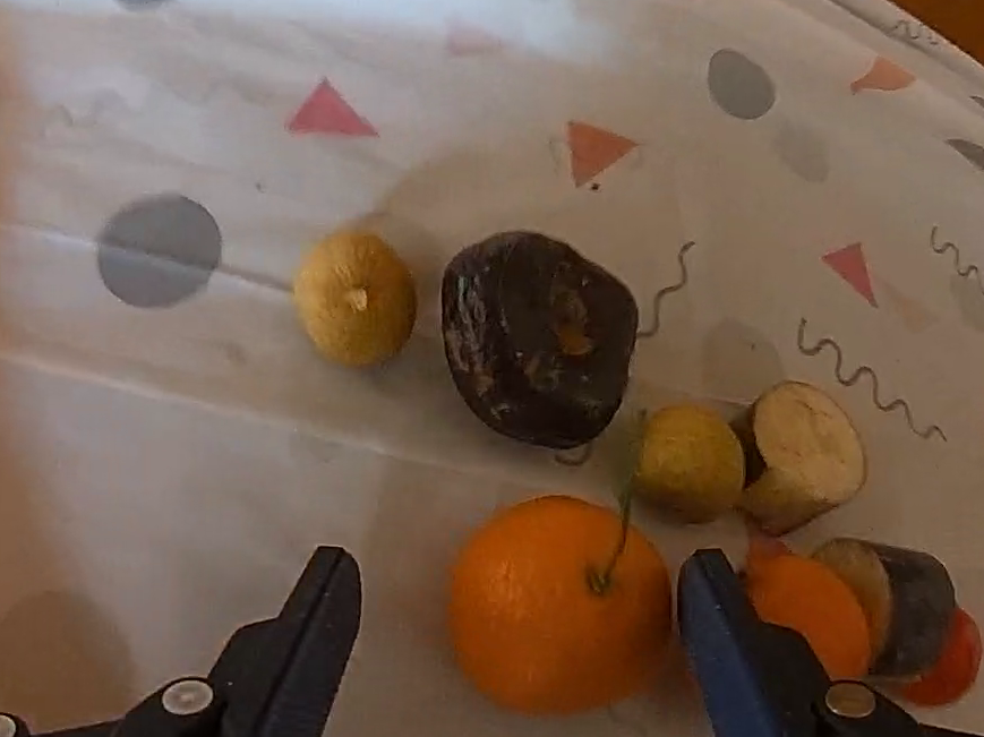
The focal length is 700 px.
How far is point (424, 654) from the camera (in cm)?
12.7
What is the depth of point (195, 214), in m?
0.15
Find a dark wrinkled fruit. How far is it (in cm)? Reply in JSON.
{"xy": [539, 337], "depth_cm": 14.2}
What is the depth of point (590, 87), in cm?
22.8
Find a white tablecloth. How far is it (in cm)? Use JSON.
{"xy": [480, 134], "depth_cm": 19.9}
